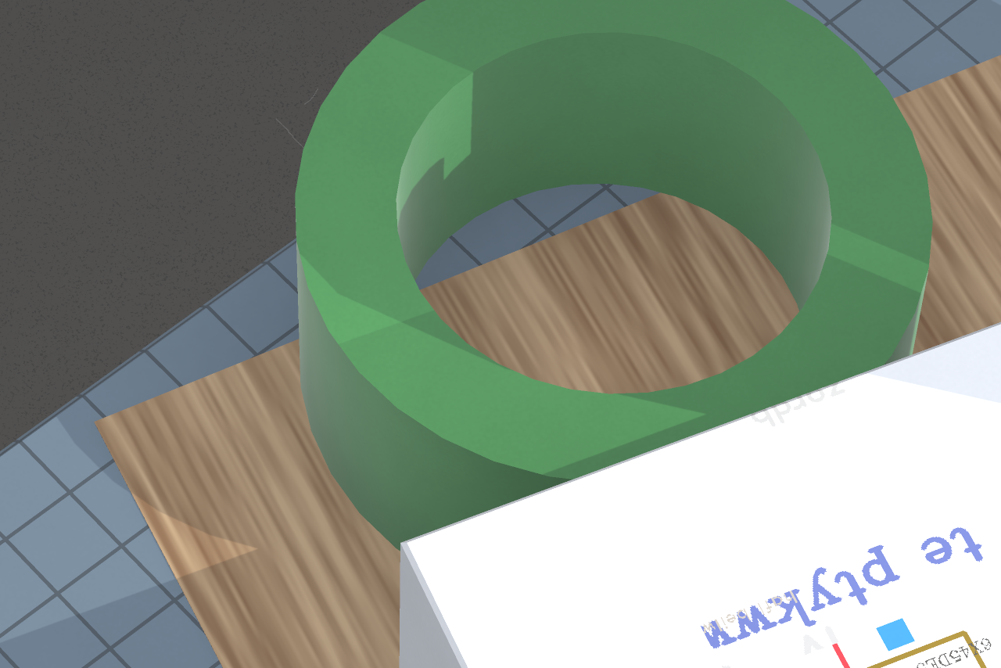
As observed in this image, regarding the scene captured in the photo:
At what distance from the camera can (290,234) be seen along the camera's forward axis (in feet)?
6.25

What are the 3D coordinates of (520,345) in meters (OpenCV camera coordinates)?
(0.004, 0.002, 0.820)

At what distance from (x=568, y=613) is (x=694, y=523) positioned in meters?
0.03

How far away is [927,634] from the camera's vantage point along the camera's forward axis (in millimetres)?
706

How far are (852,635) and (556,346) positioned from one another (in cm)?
13.1

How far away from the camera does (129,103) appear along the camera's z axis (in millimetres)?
1941

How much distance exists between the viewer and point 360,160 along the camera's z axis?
782mm

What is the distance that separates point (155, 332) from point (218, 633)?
109.8 cm

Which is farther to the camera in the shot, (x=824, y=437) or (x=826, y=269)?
(x=826, y=269)

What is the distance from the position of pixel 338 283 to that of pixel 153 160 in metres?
1.17

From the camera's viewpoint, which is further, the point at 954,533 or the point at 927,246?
the point at 927,246

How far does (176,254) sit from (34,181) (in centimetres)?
7.2

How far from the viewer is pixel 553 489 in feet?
2.36

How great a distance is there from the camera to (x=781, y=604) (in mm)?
709

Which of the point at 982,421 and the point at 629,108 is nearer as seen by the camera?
the point at 982,421

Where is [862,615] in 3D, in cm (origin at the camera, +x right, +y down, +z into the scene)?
(5.7, 4.5, 70.8)

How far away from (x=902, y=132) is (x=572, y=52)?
0.202 ft

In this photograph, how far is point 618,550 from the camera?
713 mm

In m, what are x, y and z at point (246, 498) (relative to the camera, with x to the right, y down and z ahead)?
(-0.046, 0.030, 0.801)

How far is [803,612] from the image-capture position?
2.323ft

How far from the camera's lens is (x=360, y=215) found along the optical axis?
0.78 meters
